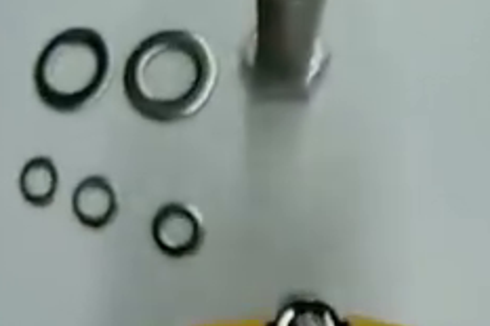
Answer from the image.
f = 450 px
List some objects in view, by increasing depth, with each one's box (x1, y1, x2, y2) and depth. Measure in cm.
black rubber ring: [124, 29, 217, 122], 16.2 cm
black rubber ring: [34, 27, 109, 111], 16.4 cm

